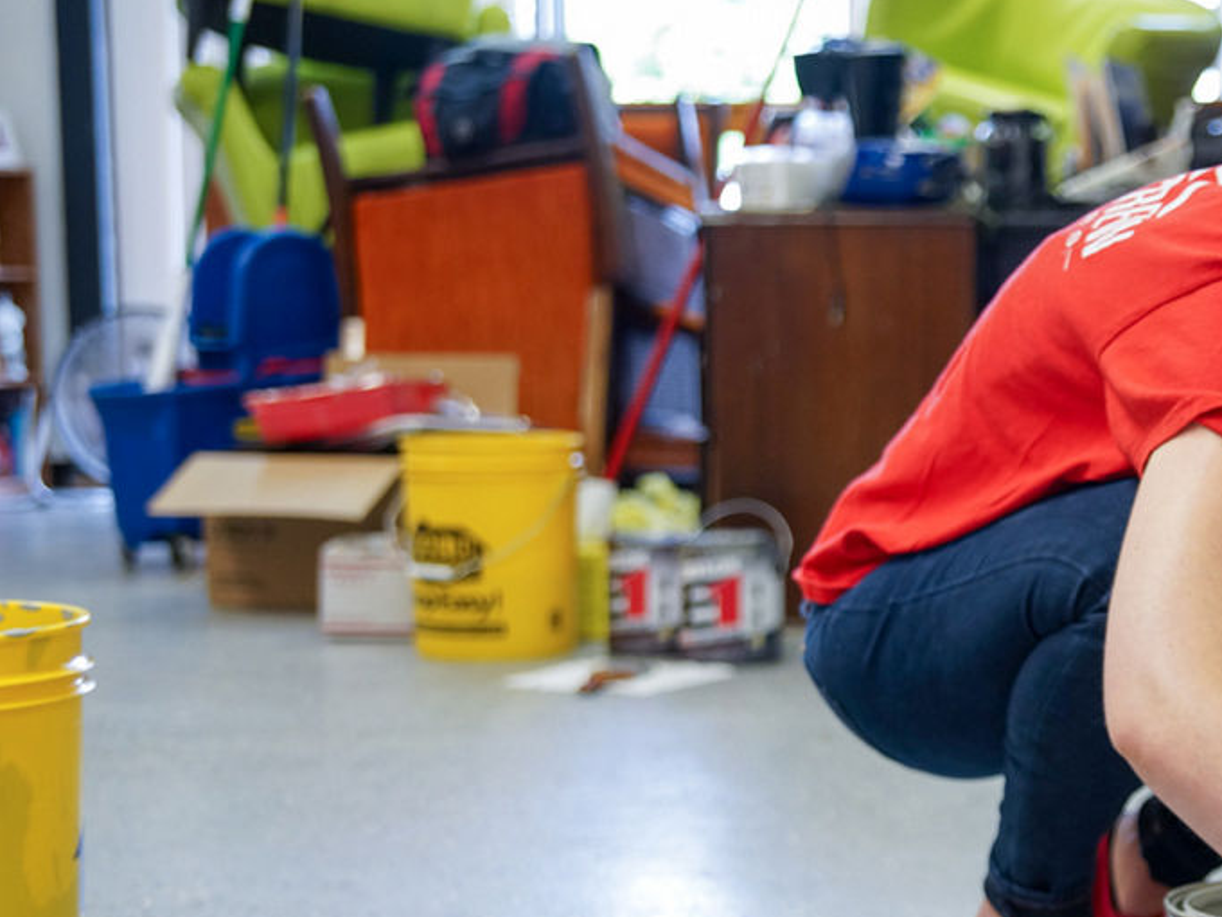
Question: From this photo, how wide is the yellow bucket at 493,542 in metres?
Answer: 0.26 m

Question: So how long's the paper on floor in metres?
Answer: 0.35 m

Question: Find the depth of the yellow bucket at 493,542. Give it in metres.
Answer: 4.89 m

